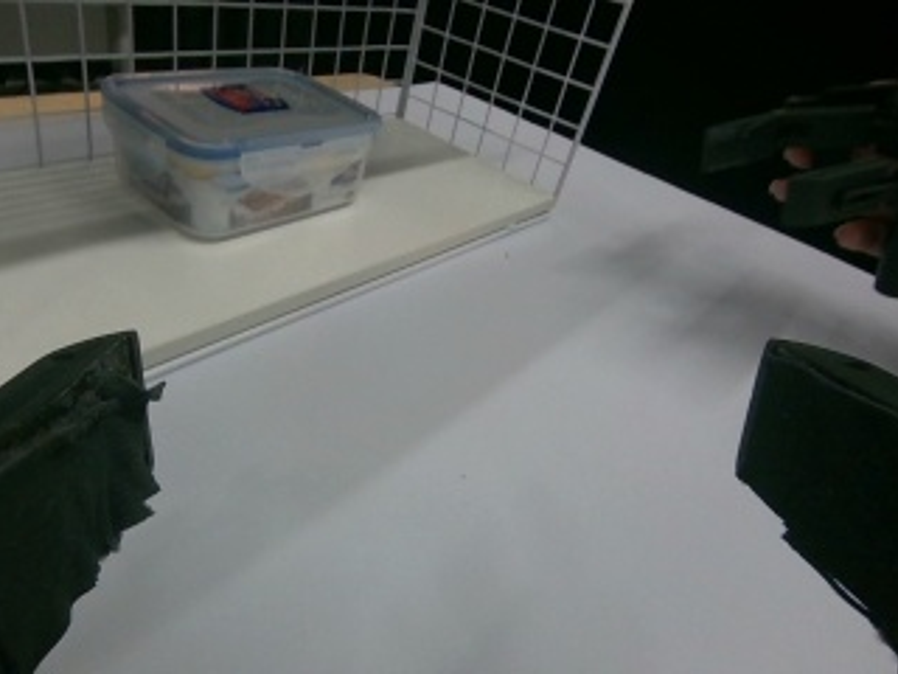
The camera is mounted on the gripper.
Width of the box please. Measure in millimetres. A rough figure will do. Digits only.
126
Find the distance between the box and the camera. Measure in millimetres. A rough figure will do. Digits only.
264
